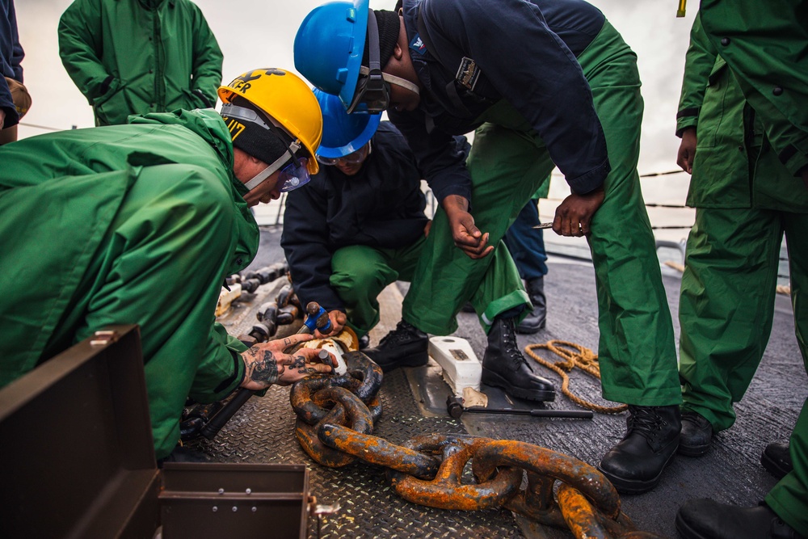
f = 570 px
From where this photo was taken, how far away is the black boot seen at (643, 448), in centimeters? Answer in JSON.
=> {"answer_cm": 121}
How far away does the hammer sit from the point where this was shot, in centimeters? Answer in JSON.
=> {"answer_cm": 139}
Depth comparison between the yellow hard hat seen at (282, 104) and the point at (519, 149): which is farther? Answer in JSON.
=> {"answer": "point at (519, 149)"}
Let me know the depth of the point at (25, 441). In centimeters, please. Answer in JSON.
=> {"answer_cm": 69}
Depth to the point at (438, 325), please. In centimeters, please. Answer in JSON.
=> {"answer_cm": 170}
